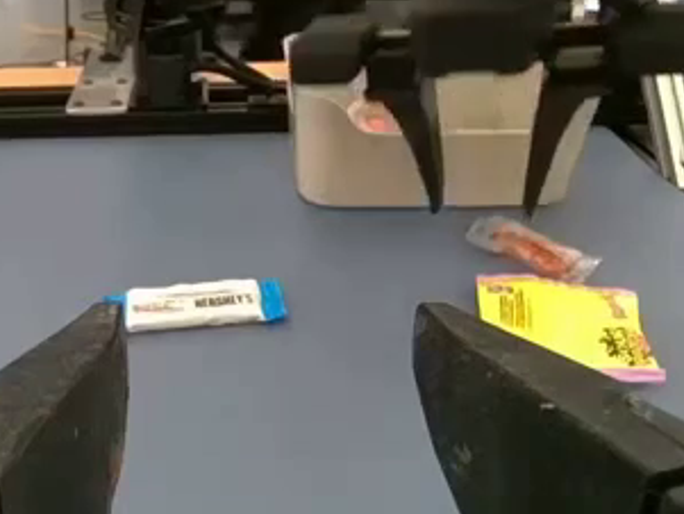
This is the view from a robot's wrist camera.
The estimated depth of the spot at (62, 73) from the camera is 65.6 cm.
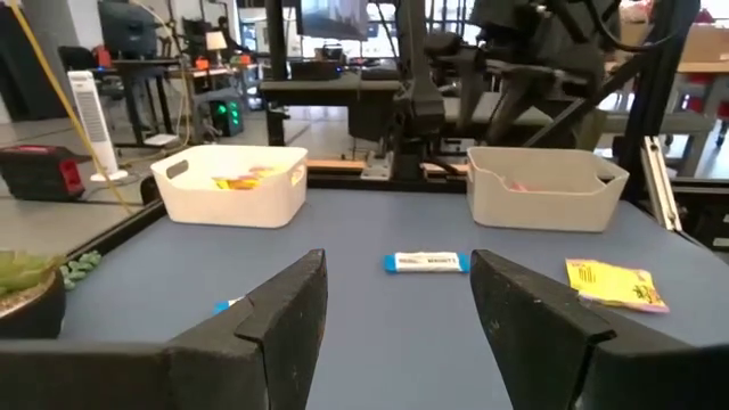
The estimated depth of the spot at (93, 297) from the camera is 36.2 cm.
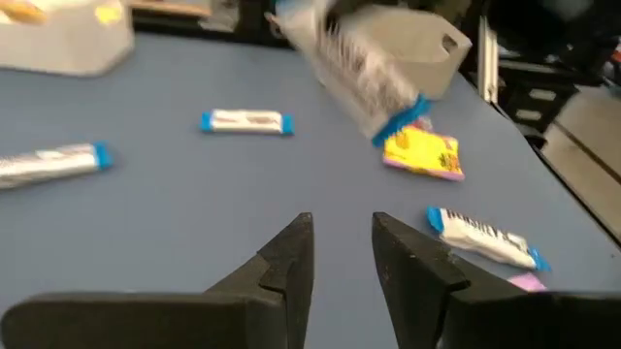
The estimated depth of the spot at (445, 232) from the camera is 24.1 cm.
